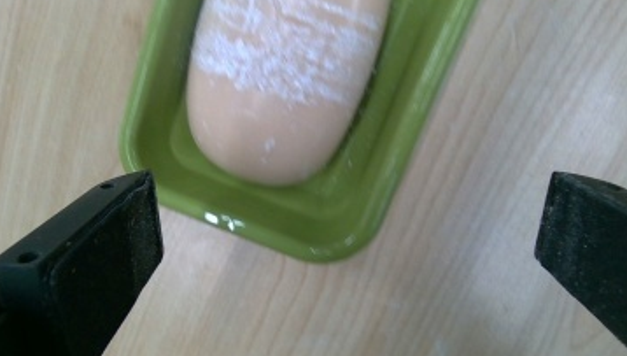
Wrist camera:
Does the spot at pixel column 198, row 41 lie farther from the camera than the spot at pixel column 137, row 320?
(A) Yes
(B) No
(B)
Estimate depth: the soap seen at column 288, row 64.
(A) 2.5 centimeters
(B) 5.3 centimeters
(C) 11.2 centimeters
(C)
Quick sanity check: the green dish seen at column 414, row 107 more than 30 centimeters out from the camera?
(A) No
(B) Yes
(A)
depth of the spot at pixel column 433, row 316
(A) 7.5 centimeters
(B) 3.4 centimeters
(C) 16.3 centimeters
(C)
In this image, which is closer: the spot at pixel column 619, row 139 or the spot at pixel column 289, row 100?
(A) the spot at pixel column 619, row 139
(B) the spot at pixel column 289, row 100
(B)
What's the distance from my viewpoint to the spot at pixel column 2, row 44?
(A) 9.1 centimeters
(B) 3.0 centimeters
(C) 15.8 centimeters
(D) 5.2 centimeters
(C)
